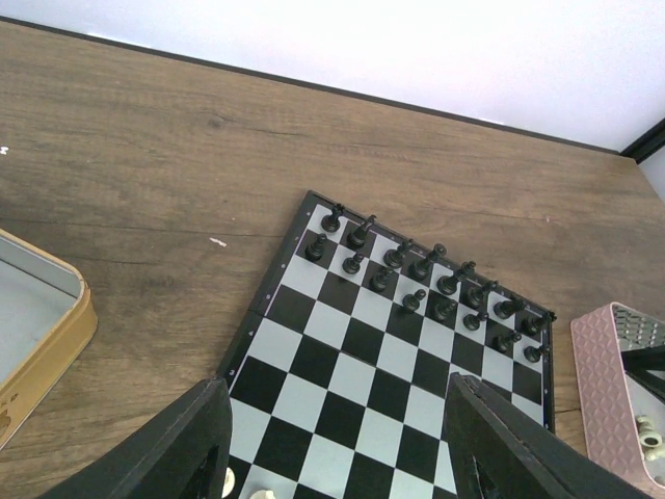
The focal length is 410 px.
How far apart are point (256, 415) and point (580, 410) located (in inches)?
12.43

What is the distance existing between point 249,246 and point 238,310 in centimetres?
6.1

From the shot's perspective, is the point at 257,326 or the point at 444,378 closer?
the point at 257,326

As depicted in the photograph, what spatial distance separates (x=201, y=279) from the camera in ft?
1.06

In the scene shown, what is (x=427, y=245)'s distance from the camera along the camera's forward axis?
43.1cm

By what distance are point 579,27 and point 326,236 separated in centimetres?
47.3

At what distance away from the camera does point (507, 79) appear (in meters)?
0.59

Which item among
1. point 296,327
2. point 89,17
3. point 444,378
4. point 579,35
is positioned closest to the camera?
point 296,327

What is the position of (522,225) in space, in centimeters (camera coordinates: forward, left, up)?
(51.0, -23.3, 3.5)

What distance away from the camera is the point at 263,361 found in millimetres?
291

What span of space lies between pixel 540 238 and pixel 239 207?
37.1 centimetres

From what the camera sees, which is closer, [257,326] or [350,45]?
[257,326]

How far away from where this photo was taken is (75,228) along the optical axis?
1.015ft

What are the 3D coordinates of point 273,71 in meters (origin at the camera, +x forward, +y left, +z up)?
(0.519, 0.081, 0.233)

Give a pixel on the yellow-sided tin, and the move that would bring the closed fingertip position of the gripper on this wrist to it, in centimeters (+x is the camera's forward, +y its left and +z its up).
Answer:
(52, 333), offset (12.1, 15.3, -0.8)

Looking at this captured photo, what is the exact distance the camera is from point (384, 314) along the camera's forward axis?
347 mm

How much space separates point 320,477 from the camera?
263 millimetres

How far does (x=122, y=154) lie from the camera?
14.14 inches
